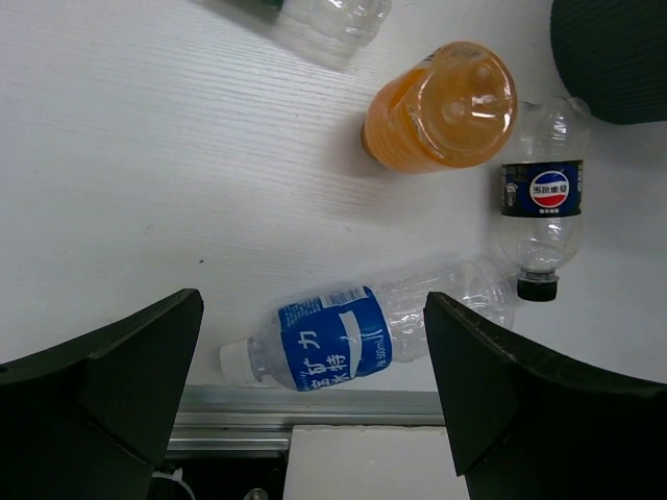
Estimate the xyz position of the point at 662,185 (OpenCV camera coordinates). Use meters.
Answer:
(0.316, -0.064, 0.379)

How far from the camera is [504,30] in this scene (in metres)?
0.32

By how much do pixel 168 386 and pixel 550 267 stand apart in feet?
0.97

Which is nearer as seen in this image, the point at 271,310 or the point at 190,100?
the point at 190,100

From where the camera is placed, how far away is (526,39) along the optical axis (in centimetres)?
32.8

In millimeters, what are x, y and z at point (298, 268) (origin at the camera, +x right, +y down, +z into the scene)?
(-21, 11, 314)

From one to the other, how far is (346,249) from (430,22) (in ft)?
0.61

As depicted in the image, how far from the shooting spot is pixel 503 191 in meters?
0.32

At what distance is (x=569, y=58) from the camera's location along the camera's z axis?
0.33 meters

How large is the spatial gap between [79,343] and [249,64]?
0.807 feet

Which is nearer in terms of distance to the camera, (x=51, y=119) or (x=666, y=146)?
(x=51, y=119)

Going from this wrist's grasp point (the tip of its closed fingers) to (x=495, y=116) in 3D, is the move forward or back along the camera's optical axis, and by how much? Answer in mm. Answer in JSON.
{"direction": "forward", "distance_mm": 56}

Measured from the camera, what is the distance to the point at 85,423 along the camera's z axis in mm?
80

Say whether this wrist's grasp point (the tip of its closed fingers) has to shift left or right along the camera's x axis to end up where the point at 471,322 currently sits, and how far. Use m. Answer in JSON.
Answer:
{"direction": "right", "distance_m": 0.045}

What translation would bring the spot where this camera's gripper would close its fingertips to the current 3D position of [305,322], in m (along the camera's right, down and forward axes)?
(-0.008, 0.028, 0.121)

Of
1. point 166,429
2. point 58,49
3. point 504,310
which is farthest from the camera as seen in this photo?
point 504,310

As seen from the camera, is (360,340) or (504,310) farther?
(504,310)

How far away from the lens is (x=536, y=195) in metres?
0.30

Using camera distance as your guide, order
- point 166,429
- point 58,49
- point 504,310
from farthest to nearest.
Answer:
point 504,310, point 58,49, point 166,429

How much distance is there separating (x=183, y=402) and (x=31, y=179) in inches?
7.41

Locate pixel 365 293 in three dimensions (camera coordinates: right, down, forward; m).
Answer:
(0.028, 0.028, 0.288)

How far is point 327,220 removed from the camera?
12.33 inches

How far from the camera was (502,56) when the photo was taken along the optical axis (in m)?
0.33

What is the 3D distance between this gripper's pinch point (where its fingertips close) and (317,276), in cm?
16.8

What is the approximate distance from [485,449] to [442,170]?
0.16 meters

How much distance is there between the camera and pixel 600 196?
0.37m

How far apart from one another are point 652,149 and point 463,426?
0.40m
